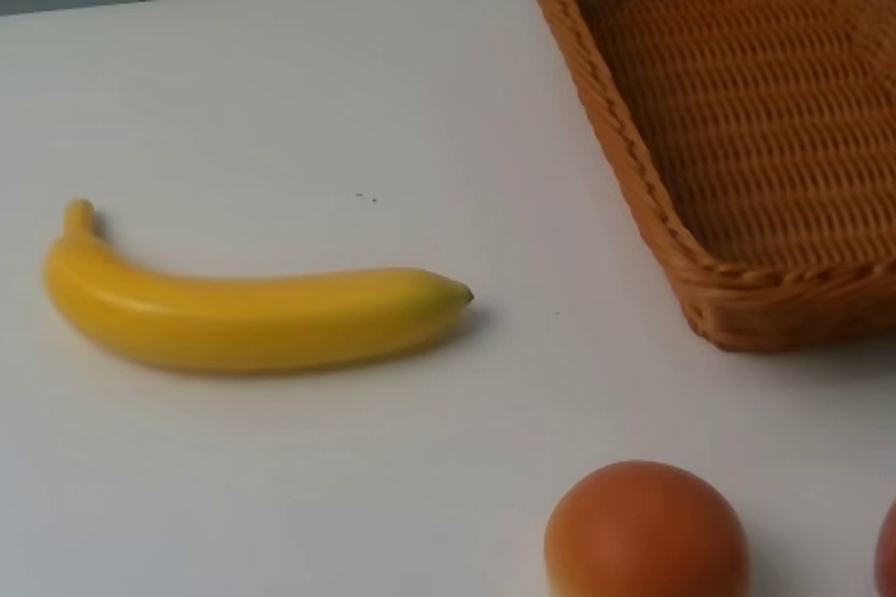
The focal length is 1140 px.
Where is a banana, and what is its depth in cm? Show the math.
Pixel: (247, 309)
Edges: (46, 268), (428, 347)
Size in the image = √((428 - 46)² + (347 - 268)²) = 390 px
True size ≈ 16.5 cm
Distance = focal length × true size / size in the image = 1140 × 16.5 / 390 = 48.2 cm
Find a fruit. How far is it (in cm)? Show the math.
Pixel: (644, 558)
Edges: (544, 563), (748, 563)
Size in the image = 748 - 544 = 204 px
True size ≈ 6.5 cm
Distance = focal length × true size / size in the image = 1140 × 6.5 / 204 = 36.3 cm
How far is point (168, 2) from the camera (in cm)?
63.8
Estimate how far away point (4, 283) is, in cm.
51.0
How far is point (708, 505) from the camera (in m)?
0.38
